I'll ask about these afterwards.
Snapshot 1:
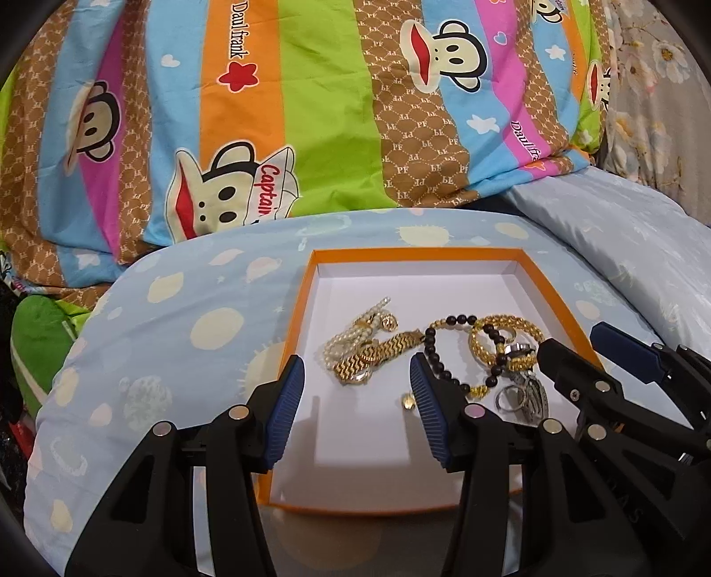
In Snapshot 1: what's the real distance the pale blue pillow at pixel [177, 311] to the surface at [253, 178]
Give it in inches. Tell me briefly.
Estimated: 9.2in.

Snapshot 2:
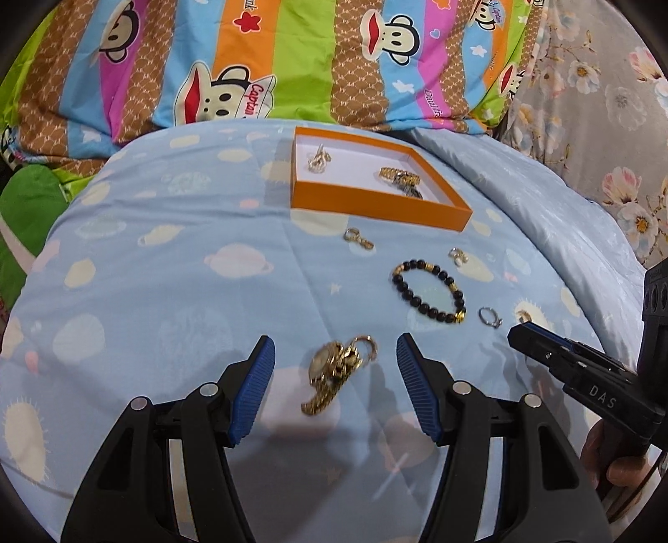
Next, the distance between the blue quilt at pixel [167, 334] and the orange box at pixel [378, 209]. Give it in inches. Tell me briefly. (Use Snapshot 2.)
Straight line: 8.5in.

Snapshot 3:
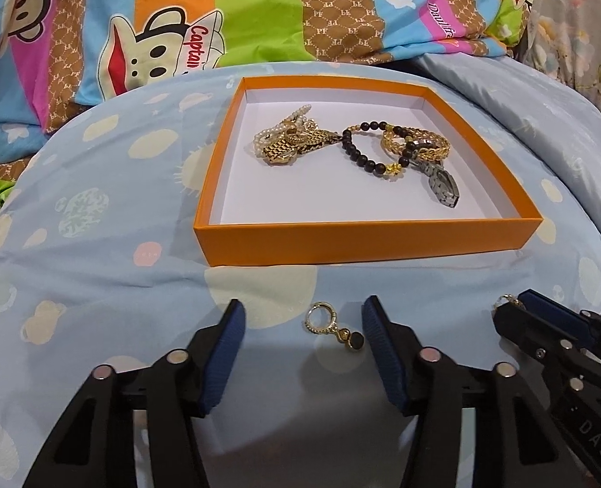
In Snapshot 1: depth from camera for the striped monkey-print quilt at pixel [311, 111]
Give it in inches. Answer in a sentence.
Its depth is about 14.0in.

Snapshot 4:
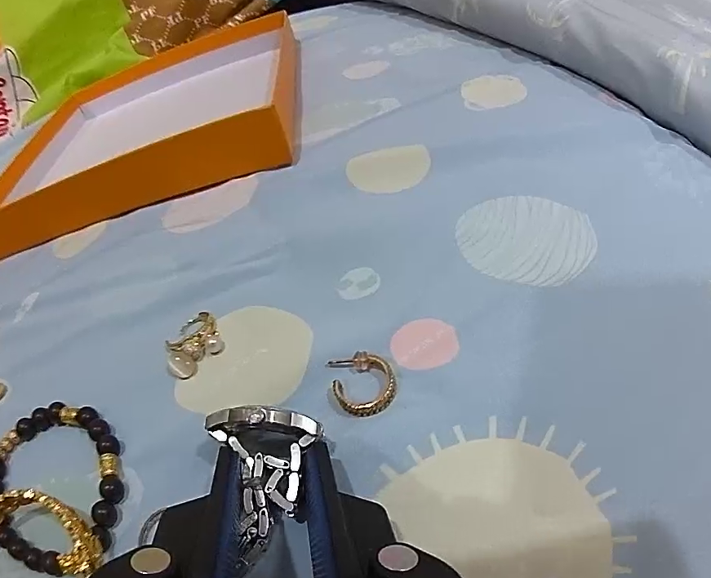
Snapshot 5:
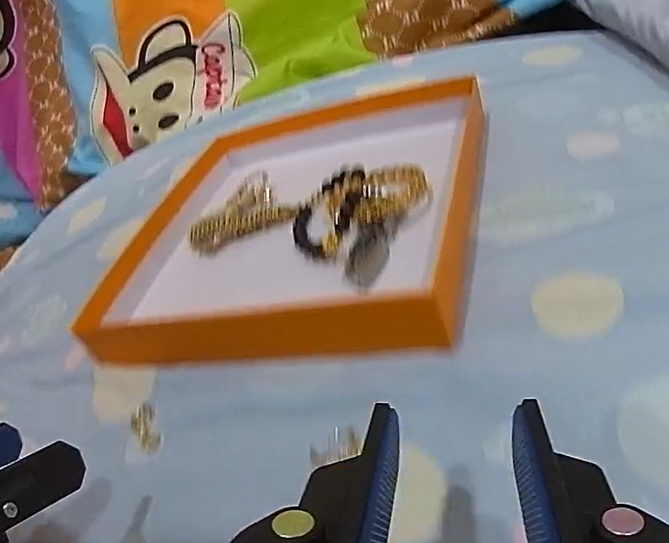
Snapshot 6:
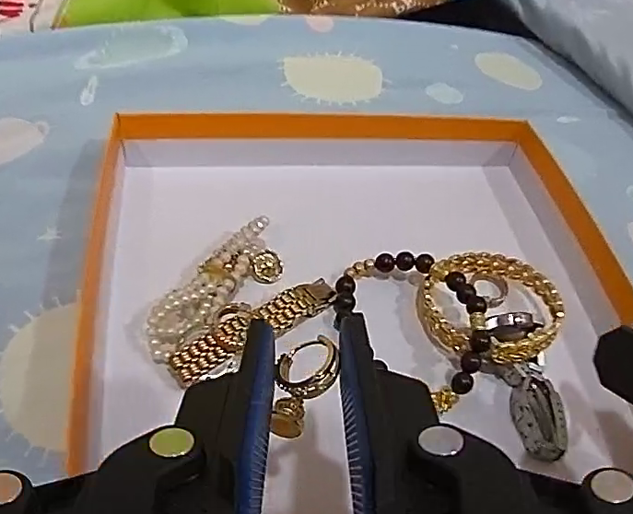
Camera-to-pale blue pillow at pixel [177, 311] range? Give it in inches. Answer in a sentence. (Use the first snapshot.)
It's 9.0in away.

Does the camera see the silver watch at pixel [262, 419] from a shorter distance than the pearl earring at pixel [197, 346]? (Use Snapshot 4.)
yes

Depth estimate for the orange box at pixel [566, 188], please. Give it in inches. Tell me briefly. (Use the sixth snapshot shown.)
Close to 9.8in.

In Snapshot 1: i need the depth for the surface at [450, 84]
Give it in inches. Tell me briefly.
About 15.4in from the camera.

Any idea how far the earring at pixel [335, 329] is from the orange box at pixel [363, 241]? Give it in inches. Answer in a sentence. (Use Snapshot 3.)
I get 1.7in.

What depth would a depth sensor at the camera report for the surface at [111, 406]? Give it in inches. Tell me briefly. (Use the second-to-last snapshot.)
About 10.4in from the camera.

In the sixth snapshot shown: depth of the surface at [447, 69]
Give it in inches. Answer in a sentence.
It's about 14.2in away.

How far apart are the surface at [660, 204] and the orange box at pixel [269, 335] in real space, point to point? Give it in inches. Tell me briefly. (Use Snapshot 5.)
Just about 7.3in.

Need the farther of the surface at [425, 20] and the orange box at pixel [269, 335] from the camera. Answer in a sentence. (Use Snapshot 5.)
The surface at [425, 20] is further away.

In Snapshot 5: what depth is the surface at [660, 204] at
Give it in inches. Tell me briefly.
8.4in or so.

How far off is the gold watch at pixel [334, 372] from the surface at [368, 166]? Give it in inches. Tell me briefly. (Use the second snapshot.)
Close to 12.4in.

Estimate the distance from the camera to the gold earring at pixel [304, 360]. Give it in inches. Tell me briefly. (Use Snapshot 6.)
About 8.1in from the camera.

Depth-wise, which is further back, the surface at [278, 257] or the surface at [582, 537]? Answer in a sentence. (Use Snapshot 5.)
The surface at [278, 257] is further away.

